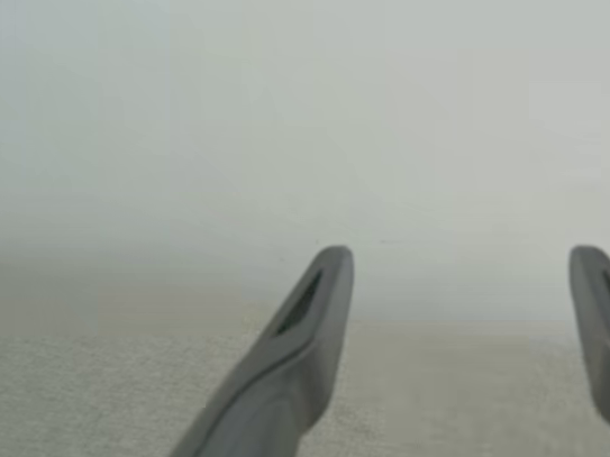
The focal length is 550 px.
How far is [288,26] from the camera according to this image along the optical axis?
515mm

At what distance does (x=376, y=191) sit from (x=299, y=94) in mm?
118

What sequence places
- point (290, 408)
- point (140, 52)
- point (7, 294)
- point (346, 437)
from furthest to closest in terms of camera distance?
1. point (140, 52)
2. point (7, 294)
3. point (346, 437)
4. point (290, 408)

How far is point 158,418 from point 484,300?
1.193ft

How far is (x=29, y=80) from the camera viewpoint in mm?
615

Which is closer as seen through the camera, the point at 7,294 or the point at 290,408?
the point at 290,408

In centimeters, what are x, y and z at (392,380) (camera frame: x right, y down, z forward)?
(5.9, 10.4, 37.5)

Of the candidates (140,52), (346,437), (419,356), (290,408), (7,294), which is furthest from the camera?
(140,52)

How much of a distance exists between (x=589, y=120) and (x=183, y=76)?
1.258ft

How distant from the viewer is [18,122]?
0.641m

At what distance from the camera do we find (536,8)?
1.452ft

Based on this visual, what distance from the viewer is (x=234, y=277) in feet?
2.147

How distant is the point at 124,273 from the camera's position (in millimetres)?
686

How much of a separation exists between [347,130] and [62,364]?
0.300 meters

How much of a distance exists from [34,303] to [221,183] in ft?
0.680

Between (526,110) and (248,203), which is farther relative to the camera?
(248,203)

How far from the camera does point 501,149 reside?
506mm

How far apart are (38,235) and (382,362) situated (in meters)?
0.465

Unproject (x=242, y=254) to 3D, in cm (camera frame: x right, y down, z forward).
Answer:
(-6.4, 2.8, 63.8)

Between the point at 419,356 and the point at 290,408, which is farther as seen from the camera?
the point at 419,356

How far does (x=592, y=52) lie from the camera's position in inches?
17.45

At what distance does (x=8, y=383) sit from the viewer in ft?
1.248

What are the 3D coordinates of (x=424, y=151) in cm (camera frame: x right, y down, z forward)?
(11.4, -7.6, 52.9)
